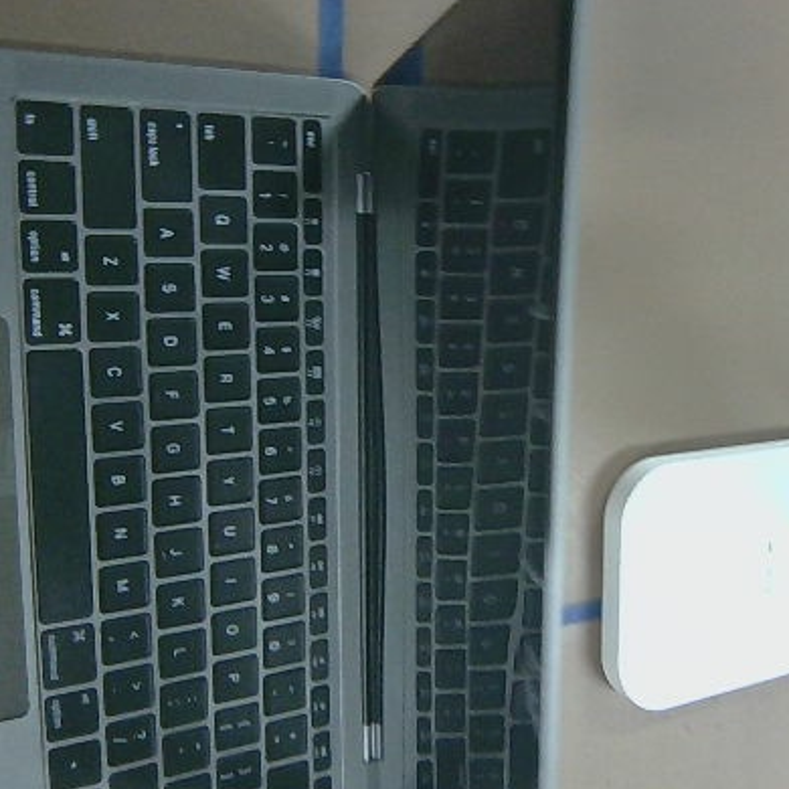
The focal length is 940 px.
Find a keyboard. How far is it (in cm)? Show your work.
Pixel: (172, 221)
Edges: (28, 464), (323, 457)
Apparent size = √((323 − 28)² + (464 − 457)²) = 295 px
True size ≈ 10.1 cm
Depth = focal length × true size ÷ apparent size = 940 × 10.1 ÷ 295 = 32.2 cm
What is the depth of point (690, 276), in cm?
45.5
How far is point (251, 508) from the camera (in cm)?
35.3
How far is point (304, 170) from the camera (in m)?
0.352
